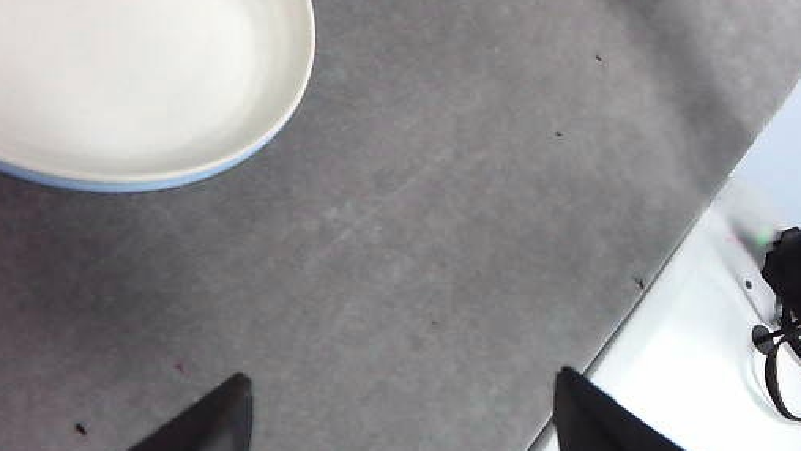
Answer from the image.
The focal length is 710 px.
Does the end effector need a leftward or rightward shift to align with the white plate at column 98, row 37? left
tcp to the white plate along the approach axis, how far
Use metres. 0.217m
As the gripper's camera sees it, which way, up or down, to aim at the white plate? up
